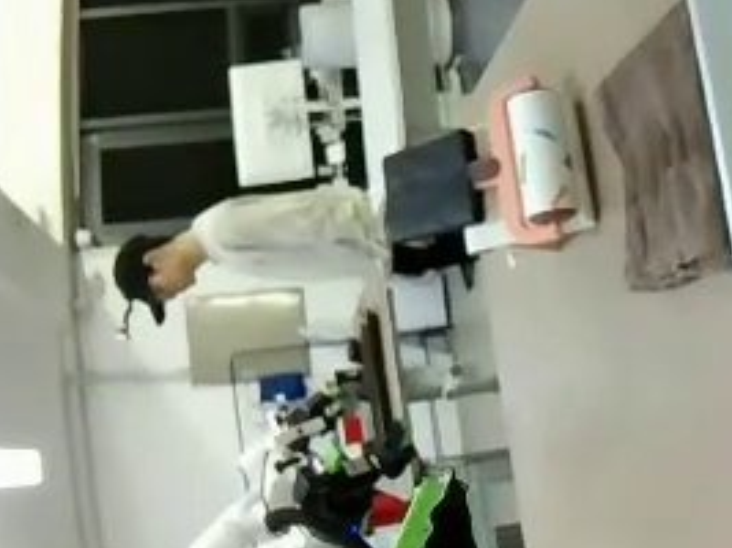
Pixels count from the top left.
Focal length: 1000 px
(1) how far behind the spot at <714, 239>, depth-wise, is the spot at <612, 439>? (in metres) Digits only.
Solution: 0.265
